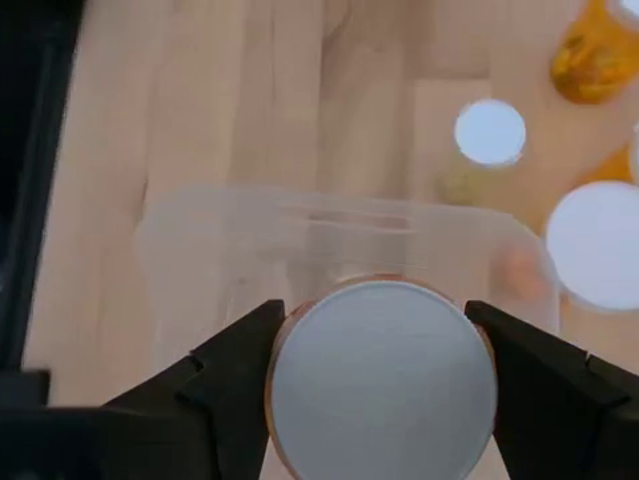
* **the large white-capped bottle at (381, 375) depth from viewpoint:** 3.3 inches
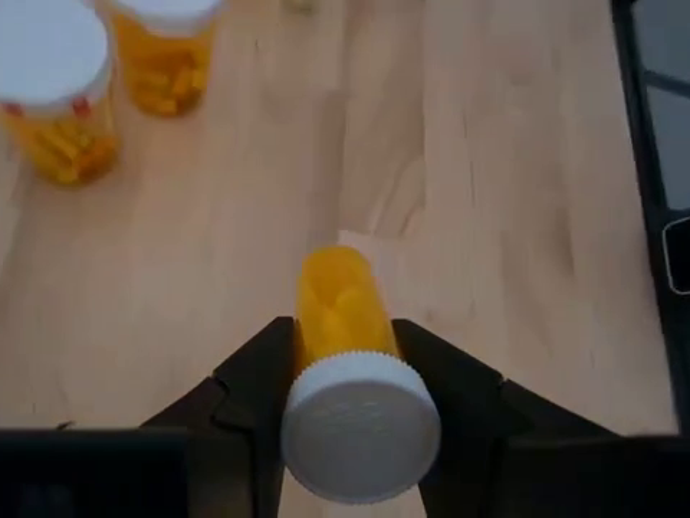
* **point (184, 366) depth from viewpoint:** 7.4 inches
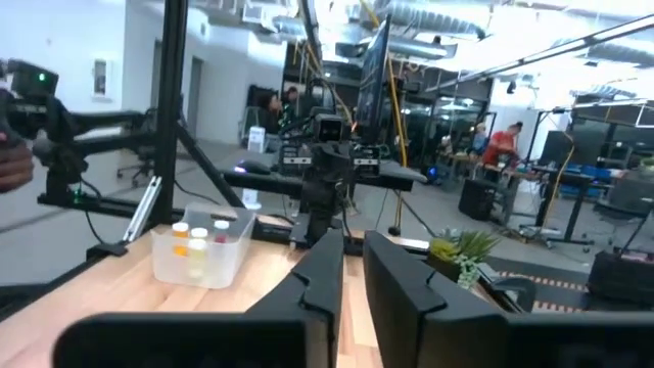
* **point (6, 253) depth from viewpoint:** 75.8 inches
